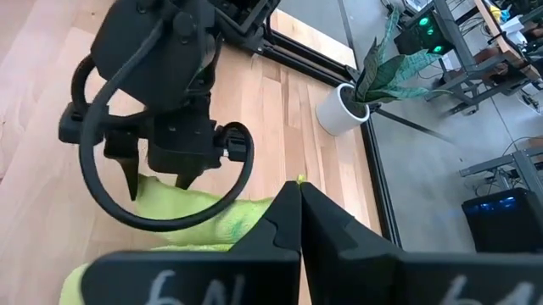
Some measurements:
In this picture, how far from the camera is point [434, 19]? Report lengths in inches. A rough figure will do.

About 117 inches

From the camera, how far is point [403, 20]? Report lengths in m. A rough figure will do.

About 3.64 metres

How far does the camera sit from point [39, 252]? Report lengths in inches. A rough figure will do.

About 11 inches

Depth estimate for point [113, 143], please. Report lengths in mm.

About 246 millimetres

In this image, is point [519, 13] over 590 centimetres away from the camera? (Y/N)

N

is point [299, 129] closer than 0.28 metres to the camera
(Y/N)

N

